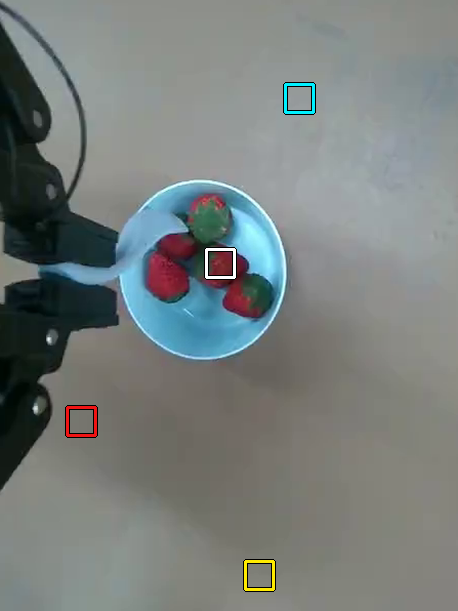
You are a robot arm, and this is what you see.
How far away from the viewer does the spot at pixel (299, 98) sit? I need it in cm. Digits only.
28.0
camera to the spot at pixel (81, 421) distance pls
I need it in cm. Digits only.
36.0
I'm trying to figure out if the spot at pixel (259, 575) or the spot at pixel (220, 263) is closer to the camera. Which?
spot at pixel (220, 263)
